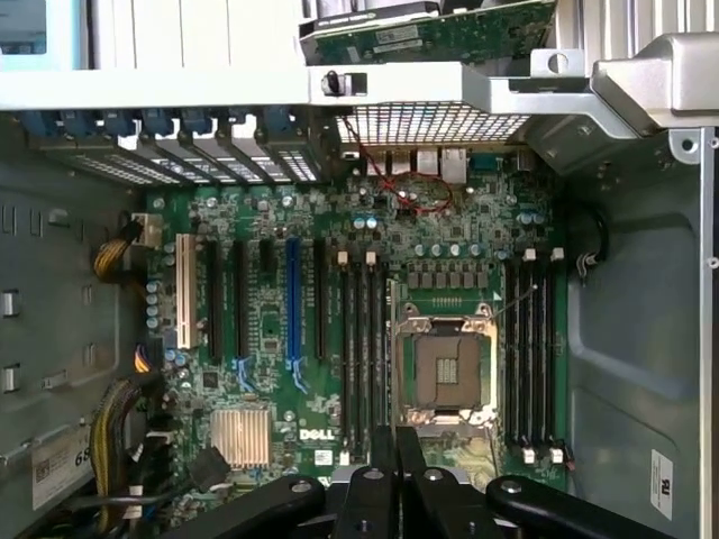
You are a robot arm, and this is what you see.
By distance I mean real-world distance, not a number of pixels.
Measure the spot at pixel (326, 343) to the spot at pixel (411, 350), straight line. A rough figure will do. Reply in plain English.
The distance separating the spot at pixel (326, 343) and the spot at pixel (411, 350) is roughly 0.07 meters.
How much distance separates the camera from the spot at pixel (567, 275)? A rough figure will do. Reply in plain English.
The distance from the camera to the spot at pixel (567, 275) comes out to 0.33 meters.
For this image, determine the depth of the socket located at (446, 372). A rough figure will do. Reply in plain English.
The socket located at (446, 372) lies at roughly 0.34 meters from the camera.
